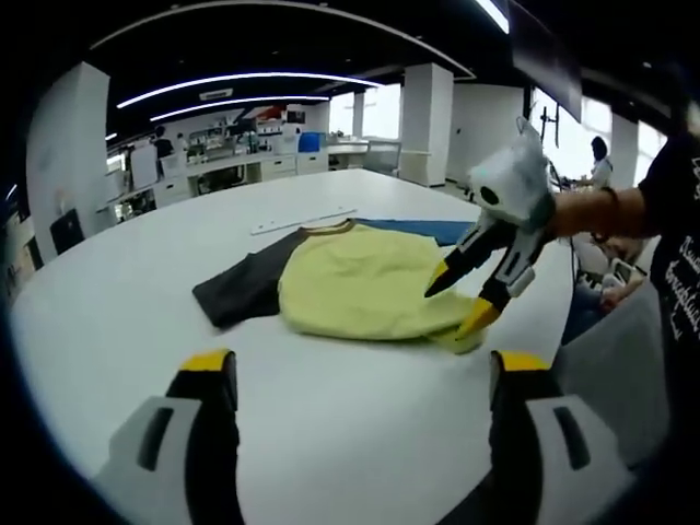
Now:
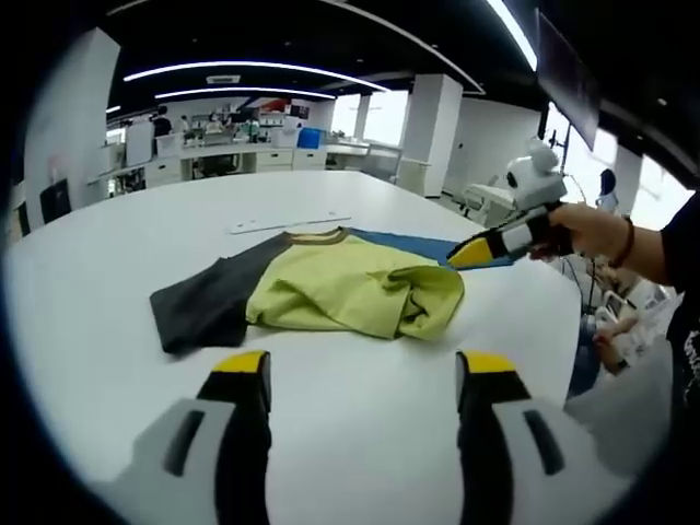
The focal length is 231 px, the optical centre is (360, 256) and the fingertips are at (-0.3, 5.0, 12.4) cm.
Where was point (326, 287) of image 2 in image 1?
[342, 270]
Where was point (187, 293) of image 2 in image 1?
[228, 281]
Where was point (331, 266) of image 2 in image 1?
[344, 251]
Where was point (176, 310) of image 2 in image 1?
[220, 294]
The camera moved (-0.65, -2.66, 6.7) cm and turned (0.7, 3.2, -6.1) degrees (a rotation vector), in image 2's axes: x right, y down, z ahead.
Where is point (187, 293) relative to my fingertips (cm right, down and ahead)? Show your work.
In image 1: (228, 281)
Lens distortion: too large to triangulate
Depth ≈ 23.1 cm
Right of the camera ≈ -22.1 cm
Down from the camera ≈ 4.7 cm
From the fingertips = (right, down, depth) − fingertips = (-22.1, 4.7, 23.1) − (-0.3, 5.0, 12.4) = (-21.8, -0.3, 10.7) cm
Between the fingers? no
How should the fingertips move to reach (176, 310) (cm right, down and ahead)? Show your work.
In image 1: (220, 294)
Lens distortion: too large to triangulate
Depth ≈ 20.4 cm
Right of the camera ≈ -21.8 cm
Down from the camera ≈ 6.3 cm
From the fingertips = (right, down, depth) − fingertips = (-21.8, 6.3, 20.4) − (-0.3, 5.0, 12.4) = (-21.5, 1.3, 8.0) cm
Between the fingers? no
